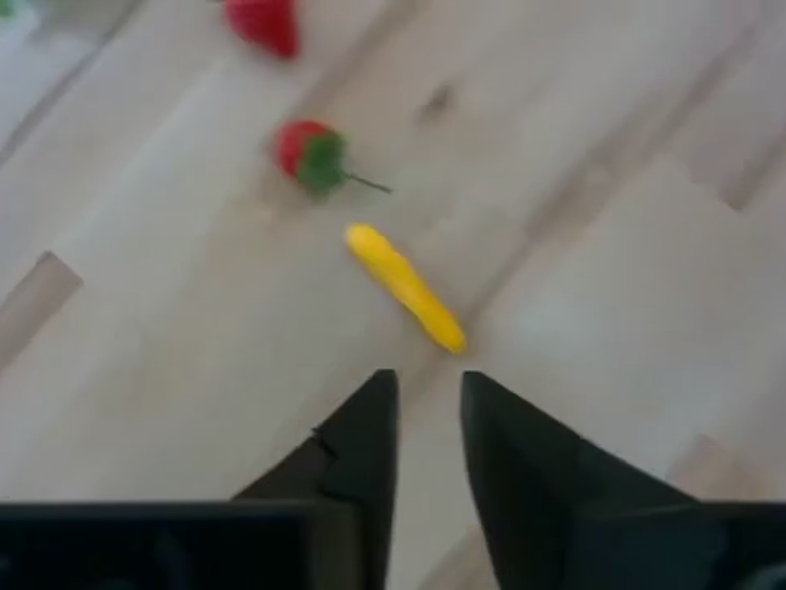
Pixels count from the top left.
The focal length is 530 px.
Q: Which of the yellow banana or the strawberry at pixel (269, 35) would come nearer the other if slid leftward in the camera's view?
A: the yellow banana
Q: Starting above the yellow banana, does the gripper need to move right in the image to reach the strawberry at pixel (269, 35)?
A: no
